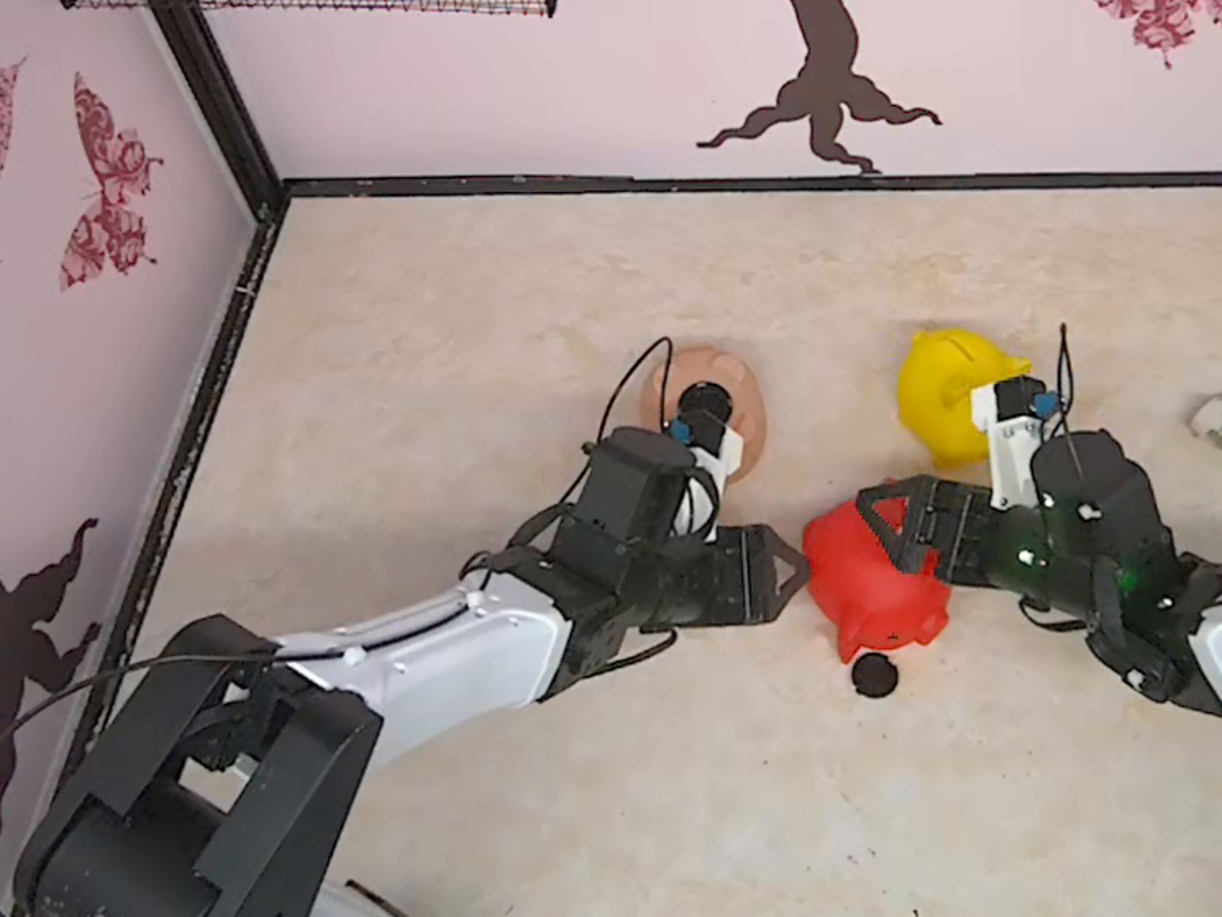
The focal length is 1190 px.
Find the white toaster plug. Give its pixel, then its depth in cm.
(1216, 419), 102.9 cm
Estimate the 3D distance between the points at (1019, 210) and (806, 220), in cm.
21.8
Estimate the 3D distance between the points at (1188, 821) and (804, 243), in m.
0.611
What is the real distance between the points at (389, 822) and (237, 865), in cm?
45.2
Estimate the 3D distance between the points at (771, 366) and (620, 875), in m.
0.443
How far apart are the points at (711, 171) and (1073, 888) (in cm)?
75.0
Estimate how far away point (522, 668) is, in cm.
61.7
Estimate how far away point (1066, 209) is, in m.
1.221
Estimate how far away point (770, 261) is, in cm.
117.2
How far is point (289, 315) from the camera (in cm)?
112.3
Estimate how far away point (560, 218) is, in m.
1.218
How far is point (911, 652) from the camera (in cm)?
89.4
